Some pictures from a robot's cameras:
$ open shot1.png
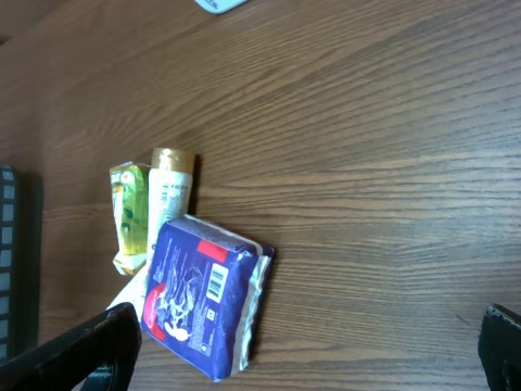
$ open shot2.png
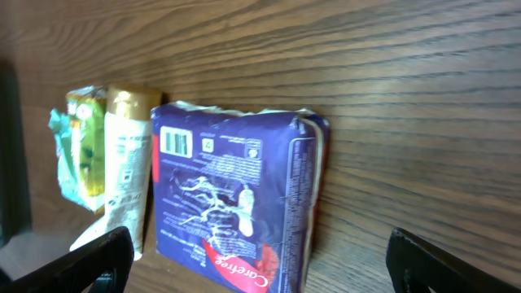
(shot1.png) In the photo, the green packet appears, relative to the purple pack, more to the left.
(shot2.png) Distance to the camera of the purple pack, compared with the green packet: closer.
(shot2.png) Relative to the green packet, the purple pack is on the right in the image.
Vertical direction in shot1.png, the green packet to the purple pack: down.
